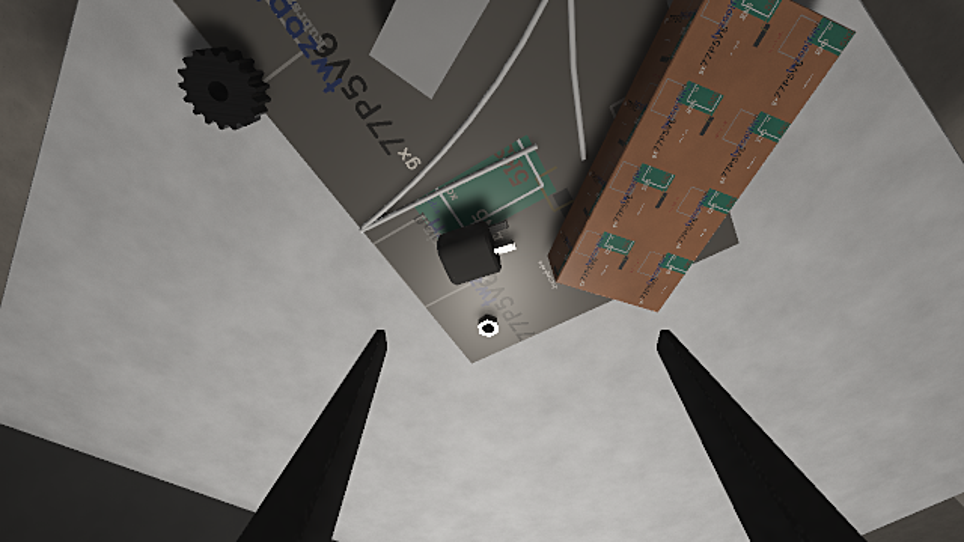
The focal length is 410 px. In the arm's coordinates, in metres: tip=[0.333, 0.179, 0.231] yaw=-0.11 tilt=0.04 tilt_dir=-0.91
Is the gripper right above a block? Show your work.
Block: pixel (425, 38)
Spot straight below the gripper: (493, 140)
Error right in the picture ≈ -0.044 m
Error up in the picture ≈ 0.073 m
Picture right, in the arm's axes = (cos(yaw), sin(yaw)) = (cos(-0.11), sin(-0.11)) = (0.994, -0.110)
Picture up, in the arm's axes = (-sin(yaw), cos(yaw)) = (0.110, 0.994)
Move = error right · picture right + error up · picture up = -0.044 · (0.994, -0.110) + 0.073 · (0.110, 0.994) = (-0.036, 0.077) m
New position = tip + move = (0.333, 0.179) + (-0.036, 0.077) = (0.297, 0.256) m
Distance to move = √((-0.036)² + 0.077²) = 0.085 m
Lined up (within 0.02 m)? 0.085 ≥ 0.02, so no
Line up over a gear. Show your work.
Gear: pixel (214, 94)
Spot straight below the gripper: (493, 140)
Error right in the picture ≈ -0.200 m
Error up in the picture ≈ 0.038 m
Picture right, in the arm's axes = (cos(yaw), sin(yaw)) = (cos(-0.11), sin(-0.11)) = (0.994, -0.110)
Picture up, in the arm's axes = (-sin(yaw), cos(yaw)) = (0.110, 0.994)
Move = error right · picture right + error up · picture up = -0.200 · (0.994, -0.110) + 0.038 · (0.110, 0.994) = (-0.195, 0.060) m
New position = tip + move = (0.333, 0.179) + (-0.195, 0.060) = (0.138, 0.239) m
Distance to move = √((-0.195)² + 0.060²) = 0.204 m
Lined up to begin with (within 0.02 m)? 0.204 ≥ 0.02, so no
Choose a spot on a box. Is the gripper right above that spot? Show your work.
Box: pixel (690, 142)
Spot straight below the gripper: (493, 140)
Error right in the picture ≈ 0.135 m
Error up in the picture ≈ 0.008 m
Picture right, in the arm's axes = (cos(yaw), sin(yaw)) = (cos(-0.11), sin(-0.11)) = (0.994, -0.110)
Picture up, in the arm's axes = (-sin(yaw), cos(yaw)) = (0.110, 0.994)
Move = error right · picture right + error up · picture up = 0.135 · (0.994, -0.110) + 0.008 · (0.110, 0.994) = (0.135, -0.007) m
New position = tip + move = (0.333, 0.179) + (0.135, -0.007) = (0.468, 0.172) m
Distance to move = √(0.135² + (-0.007)²) = 0.135 m
Lined up (within 0.02 m)? 0.135 ≥ 0.02, so no
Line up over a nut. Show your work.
Nut: pixel (488, 330)
Spot straight below the gripper: (493, 140)
Error right in the picture ≈ -0.004 m
Error up in the picture ≈ -0.192 m
Picture right, in the arm's axes = (cos(yaw), sin(yaw)) = (cos(-0.11), sin(-0.11)) = (0.994, -0.110)
Picture up, in the arm's axes = (-sin(yaw), cos(yaw)) = (0.110, 0.994)
Move = error right · picture right + error up · picture up = -0.004 · (0.994, -0.110) + (-0.192) · (0.110, 0.994) = (-0.025, -0.190) m
New position = tip + move = (0.333, 0.179) + (-0.025, -0.190) = (0.308, -0.011) m
Distance to move = √((-0.025)² + (-0.190)²) = 0.192 m
Lined up to begin with (within 0.02 m)? 0.192 ≥ 0.02, so no
